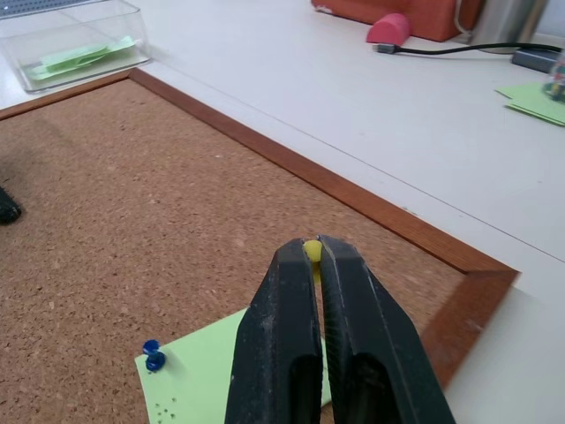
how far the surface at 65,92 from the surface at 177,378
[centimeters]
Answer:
Around 31.7 cm.
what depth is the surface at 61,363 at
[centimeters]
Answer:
Around 14.0 cm.
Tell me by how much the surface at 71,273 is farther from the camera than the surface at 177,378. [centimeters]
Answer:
Around 4.0 cm.
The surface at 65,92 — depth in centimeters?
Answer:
Around 33.4 cm.
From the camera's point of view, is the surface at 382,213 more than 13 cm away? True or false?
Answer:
True.
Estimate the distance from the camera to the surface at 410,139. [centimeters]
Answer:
Around 27.1 cm.
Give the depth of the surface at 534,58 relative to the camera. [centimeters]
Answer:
Around 37.2 cm.
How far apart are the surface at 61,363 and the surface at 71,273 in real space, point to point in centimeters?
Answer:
Around 4.8 cm.
